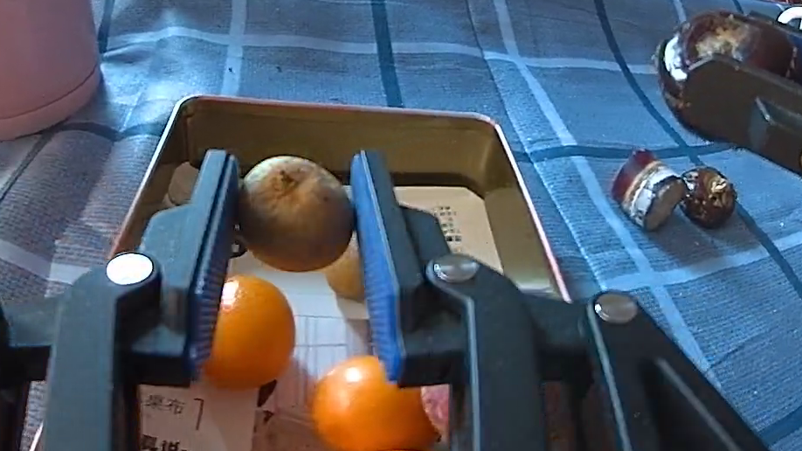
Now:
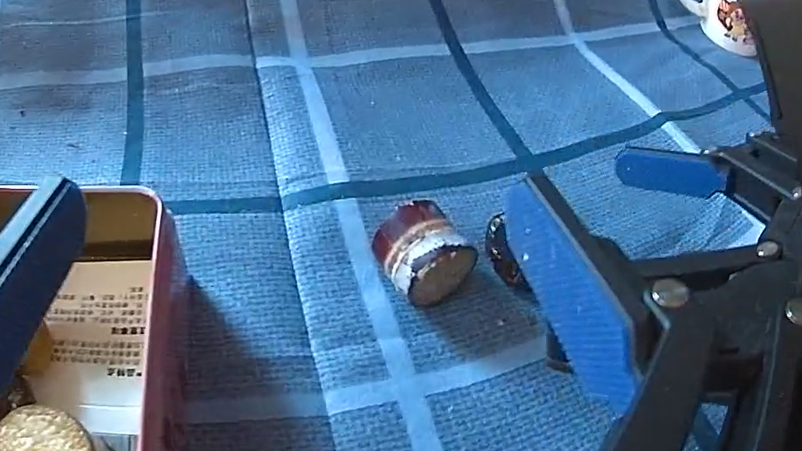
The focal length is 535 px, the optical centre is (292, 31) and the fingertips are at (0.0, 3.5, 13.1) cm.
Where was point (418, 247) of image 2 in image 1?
[655, 176]
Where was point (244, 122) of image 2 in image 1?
[484, 98]
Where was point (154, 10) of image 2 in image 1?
[395, 1]
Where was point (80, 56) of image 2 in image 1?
[331, 28]
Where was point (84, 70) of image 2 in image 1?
[335, 40]
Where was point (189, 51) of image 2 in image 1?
[429, 37]
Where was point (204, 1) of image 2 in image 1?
[435, 0]
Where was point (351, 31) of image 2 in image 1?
[551, 42]
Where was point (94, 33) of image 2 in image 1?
[341, 11]
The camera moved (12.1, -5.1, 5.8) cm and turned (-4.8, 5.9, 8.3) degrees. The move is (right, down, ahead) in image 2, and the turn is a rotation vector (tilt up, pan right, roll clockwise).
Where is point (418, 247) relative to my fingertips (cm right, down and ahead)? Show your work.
In image 1: (655, 176)
Lens distortion: noticeable, but triangulation still works here
Without the rotation = (655, 176) rotated by (4.8, -5.9, -8.3) degrees = (588, 76)
Disparity in y = 76 − 247 = -171 px
Pixels from centre = 76 − 31 = 45 px
Depth = (focal length × move down − pixels from centre × move ahead) ÷ disparity = (535 × (-5.1) − 45 × 5.8) ÷ (-171) = (-2728.5 − 261) ÷ (-171) = -2989.5 ÷ (-171) = 17.5 cm
Right of the camera ≈ 4.4 cm
Down from the camera ≈ 7.6 cm
From the fingertips = (right, down, depth) − fingertips = (4.4, 7.6, 17.5) − (0.0, 3.5, 13.1) = (4.4, 4.1, 4.4) cm
Between the fingers? no
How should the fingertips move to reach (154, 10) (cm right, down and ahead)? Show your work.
In image 1: (395, 1)
Lens distortion: small
Without the rotation = (395, 1) rotated by (4.8, -5.9, -8.3) degrees = (331, -54)
Disparity in x = 331 − 154 = 177 px
Pixels from centre = 331 − 292 = 39 px
Depth = (focal length × move right − pixels from centre × move ahead) ÷ disparity = (535 × 12.1 − 39 × 5.8) ÷ 177 = (6473.5 − 226.2) ÷ 177 = 6247.3 ÷ 177 = 35.3 cm
Right of the camera ≈ -9.4 cm
Down from the camera ≈ -1.4 cm
From the fingertips = (right, down, depth) − fingertips = (-9.4, -1.4, 35.3) − (0.0, 3.5, 13.1) = (-9.4, -4.9, 22.2) cm
Between the fingers? no
